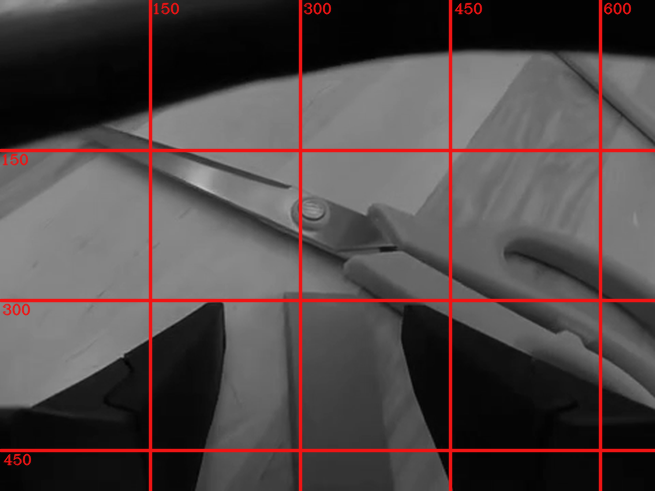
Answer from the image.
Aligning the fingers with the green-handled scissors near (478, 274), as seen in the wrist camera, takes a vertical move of 1 cm up.
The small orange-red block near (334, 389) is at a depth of 9 cm.
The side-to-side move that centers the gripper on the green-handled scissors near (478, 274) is 4 cm right.
